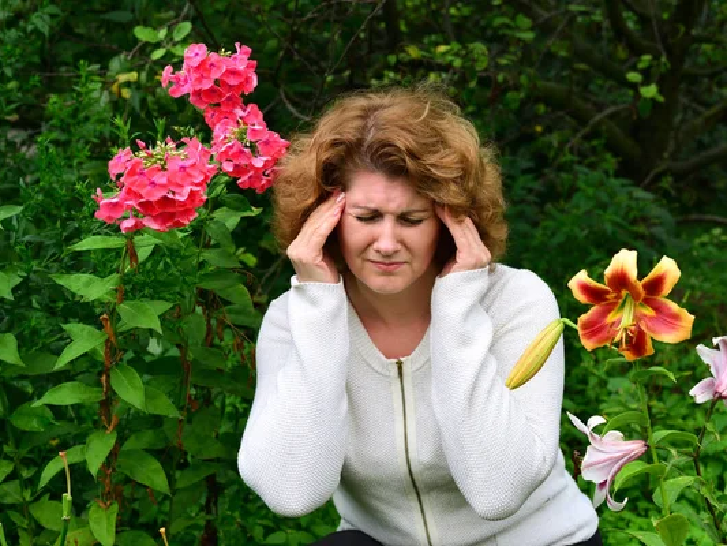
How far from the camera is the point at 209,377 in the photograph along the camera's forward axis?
7.88 feet

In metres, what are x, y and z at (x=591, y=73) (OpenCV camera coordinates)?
(0.95, -0.83, 5.03)

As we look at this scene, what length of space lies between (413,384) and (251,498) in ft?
2.88

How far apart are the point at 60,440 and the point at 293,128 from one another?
4.38ft

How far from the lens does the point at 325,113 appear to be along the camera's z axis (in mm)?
2384

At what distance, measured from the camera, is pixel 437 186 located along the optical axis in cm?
213

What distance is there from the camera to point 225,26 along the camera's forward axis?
3634mm

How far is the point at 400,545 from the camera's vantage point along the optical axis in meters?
2.34

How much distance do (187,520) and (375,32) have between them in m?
2.13

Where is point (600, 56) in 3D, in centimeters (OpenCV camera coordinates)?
(92, -83, 468)

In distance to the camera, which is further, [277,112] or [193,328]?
[277,112]

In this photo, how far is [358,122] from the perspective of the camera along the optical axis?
222cm

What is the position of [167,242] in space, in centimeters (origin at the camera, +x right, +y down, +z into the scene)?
(-34, -5, 211)

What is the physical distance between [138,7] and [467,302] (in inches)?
69.6

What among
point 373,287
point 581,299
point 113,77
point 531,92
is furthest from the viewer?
point 531,92

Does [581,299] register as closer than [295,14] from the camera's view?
Yes

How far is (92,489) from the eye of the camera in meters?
2.60

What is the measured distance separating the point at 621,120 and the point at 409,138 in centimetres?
320

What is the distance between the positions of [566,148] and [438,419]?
238cm

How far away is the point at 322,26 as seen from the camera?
13.7 ft

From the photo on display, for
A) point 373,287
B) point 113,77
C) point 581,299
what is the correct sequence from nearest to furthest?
point 581,299 < point 373,287 < point 113,77

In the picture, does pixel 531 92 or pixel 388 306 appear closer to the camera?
pixel 388 306

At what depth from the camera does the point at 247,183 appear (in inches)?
86.3
